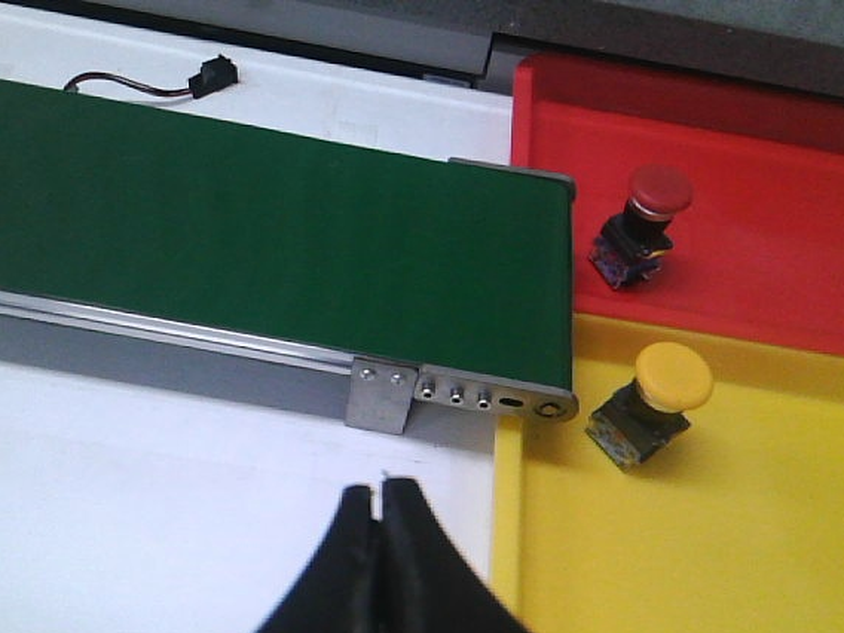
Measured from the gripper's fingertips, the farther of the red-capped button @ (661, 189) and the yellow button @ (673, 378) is the red-capped button.
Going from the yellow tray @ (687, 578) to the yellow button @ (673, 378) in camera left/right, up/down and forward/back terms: 1 cm to the left, 10 cm up and 2 cm back.
